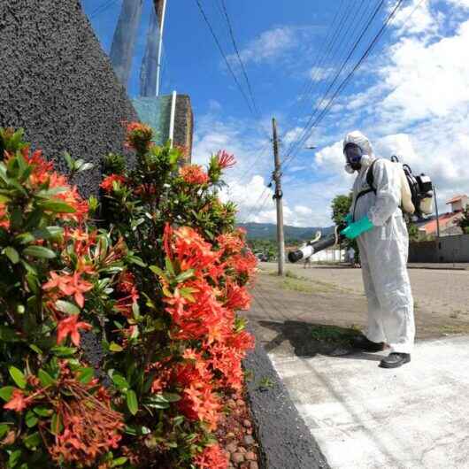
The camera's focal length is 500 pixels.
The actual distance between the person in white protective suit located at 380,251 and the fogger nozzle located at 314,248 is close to 0.6 metres.
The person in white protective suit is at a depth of 3.7 metres.
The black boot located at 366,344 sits 3.9 metres from the camera.
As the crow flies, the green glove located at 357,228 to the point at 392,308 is 0.6 metres.
